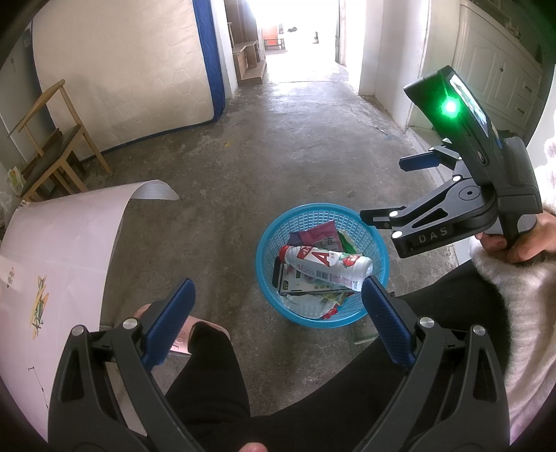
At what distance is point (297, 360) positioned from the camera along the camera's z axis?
1.512ft

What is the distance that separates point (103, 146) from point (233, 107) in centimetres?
100.5

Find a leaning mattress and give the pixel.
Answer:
(122,69)

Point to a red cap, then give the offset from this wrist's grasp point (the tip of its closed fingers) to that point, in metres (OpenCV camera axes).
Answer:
(283, 253), offset (0.009, 0.034, 0.333)

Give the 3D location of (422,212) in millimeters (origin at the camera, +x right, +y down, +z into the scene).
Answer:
(105, -6, 131)

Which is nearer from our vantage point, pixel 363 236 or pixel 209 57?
pixel 363 236

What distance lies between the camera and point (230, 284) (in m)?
0.59

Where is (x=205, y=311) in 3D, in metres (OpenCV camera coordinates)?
(-0.210, 0.258, 0.548)

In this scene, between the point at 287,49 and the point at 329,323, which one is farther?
the point at 287,49

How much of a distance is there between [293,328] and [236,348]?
163 mm

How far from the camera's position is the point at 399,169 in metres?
0.79

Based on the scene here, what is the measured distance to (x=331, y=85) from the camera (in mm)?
1335

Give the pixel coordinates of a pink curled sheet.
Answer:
[59,243]

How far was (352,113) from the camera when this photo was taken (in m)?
1.07

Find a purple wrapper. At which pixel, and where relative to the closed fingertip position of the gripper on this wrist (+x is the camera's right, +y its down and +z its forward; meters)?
[317, 236], offset (0.088, -0.002, 0.348)

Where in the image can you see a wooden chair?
(51,152)

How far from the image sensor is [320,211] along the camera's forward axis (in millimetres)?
457

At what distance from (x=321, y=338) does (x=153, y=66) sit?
4.580ft

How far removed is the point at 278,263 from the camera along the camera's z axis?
467 mm

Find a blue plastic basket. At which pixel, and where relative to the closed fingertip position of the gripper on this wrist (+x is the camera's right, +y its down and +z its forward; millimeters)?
[268,243], offset (-21, 9, 291)

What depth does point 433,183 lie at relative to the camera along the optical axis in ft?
2.42

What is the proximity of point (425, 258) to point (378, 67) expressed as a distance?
3.980ft

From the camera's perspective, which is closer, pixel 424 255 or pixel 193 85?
pixel 424 255
